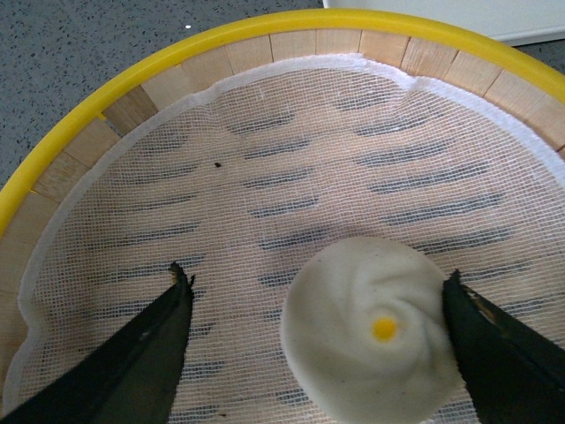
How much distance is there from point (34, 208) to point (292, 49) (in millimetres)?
113

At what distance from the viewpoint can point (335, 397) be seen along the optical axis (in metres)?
0.086

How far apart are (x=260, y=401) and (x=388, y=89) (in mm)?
129

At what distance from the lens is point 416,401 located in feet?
0.282

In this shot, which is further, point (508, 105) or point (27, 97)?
point (27, 97)

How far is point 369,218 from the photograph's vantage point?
140 mm

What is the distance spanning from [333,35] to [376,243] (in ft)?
0.277

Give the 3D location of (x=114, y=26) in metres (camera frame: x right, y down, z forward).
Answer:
(-0.108, -0.123, 0.225)

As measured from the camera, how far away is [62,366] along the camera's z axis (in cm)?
12.3

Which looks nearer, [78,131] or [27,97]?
[78,131]

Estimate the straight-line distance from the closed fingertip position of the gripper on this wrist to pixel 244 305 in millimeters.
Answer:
40

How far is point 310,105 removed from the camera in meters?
0.152

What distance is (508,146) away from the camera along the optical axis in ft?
0.429

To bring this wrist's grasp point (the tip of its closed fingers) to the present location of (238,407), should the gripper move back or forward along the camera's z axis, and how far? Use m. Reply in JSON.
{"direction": "forward", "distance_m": 0.019}

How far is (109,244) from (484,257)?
14.6 centimetres

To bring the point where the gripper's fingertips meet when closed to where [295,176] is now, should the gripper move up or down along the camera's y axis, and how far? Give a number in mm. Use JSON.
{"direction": "up", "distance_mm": 39}

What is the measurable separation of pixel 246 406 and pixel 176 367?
4.6cm

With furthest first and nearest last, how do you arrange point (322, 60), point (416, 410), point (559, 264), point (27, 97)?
point (27, 97) > point (322, 60) > point (559, 264) > point (416, 410)

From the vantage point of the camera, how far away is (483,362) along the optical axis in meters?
0.079

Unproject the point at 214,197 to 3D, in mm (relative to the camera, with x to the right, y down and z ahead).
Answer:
(-28, -8, 148)

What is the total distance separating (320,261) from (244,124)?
79 millimetres

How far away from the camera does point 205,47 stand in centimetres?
13.2

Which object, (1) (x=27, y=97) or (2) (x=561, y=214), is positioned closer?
(2) (x=561, y=214)

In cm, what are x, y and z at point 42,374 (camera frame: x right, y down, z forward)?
(-8.2, 5.3, 11.9)

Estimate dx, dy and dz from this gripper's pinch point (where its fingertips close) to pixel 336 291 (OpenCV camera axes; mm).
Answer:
(6, -1, -6)

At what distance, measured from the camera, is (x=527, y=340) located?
0.072 metres

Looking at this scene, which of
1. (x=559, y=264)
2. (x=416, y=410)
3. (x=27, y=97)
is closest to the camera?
(x=416, y=410)
